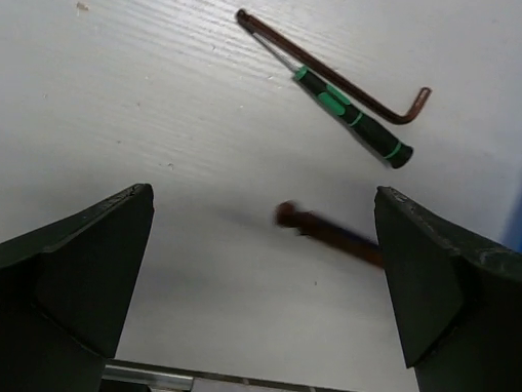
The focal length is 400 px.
Moving forward 52 millimetres along where it's aimed, does the hand stay short of the green screwdriver?
Answer:
yes
so is the green screwdriver left of the tool tip or what
Answer:
no
